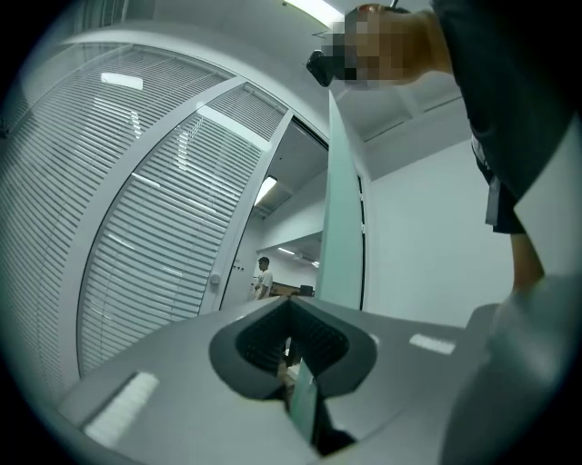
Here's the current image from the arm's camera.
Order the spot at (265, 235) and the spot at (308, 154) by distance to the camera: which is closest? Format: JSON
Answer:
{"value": "spot at (308, 154)"}
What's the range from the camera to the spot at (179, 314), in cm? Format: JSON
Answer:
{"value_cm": 29.6}
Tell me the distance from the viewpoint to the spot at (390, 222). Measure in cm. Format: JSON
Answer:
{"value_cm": 100.5}
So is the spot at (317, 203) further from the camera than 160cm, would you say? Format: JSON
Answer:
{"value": true}
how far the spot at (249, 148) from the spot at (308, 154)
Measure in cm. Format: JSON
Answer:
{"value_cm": 210.2}
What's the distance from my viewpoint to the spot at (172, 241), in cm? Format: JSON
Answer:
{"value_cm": 33.5}
